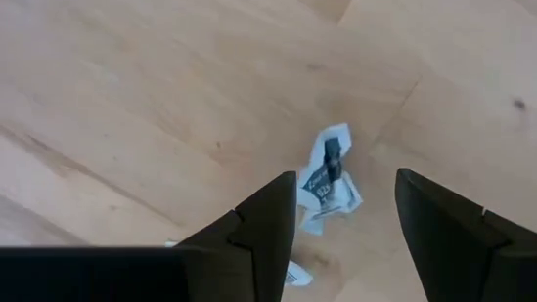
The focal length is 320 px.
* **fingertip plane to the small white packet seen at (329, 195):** 4.0 centimetres.
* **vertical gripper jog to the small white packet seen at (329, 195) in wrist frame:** 3.2 centimetres down.
